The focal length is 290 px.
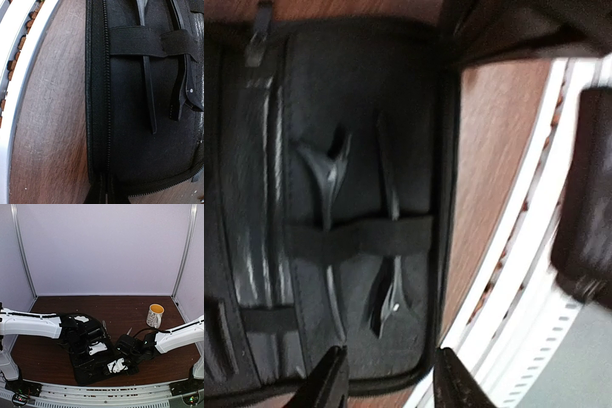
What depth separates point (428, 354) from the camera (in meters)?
0.178

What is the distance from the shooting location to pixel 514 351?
20.6 cm

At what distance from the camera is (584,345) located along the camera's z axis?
23.6 centimetres

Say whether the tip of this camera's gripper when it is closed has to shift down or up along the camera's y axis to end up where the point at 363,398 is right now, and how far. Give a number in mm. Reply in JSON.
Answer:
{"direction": "down", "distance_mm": 91}

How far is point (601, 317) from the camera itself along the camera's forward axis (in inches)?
9.16

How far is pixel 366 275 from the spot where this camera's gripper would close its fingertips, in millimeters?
66

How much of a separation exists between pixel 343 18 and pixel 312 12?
19 mm

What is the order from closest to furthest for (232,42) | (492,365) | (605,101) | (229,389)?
(605,101) → (232,42) → (229,389) → (492,365)

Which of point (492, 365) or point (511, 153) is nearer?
point (511, 153)

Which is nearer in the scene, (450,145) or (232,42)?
(232,42)

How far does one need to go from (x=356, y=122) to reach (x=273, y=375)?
0.161 m

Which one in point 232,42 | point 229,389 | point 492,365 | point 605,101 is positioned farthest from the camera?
point 492,365

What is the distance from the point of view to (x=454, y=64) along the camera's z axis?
0.126 meters

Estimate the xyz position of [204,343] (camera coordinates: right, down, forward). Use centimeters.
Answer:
(-11.4, 7.9, 12.0)

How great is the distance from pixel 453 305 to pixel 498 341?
60mm

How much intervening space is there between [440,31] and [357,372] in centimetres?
20.9

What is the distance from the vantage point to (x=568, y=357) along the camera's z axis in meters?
0.233

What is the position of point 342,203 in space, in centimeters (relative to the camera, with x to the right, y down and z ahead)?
(-3.2, 0.0, 13.6)

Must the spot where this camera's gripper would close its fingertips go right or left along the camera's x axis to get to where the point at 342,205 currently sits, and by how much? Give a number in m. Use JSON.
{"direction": "left", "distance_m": 0.026}

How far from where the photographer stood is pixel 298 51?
0.115 metres

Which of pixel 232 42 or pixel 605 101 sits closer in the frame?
pixel 605 101

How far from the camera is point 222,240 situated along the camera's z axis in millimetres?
118

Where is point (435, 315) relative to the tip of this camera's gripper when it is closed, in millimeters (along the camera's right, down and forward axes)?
(23, 13, 76)

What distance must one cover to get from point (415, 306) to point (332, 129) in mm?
113

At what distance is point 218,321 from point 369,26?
0.568ft

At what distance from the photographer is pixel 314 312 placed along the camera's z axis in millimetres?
148

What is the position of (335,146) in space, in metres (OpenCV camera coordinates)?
(-0.034, -0.027, 0.131)
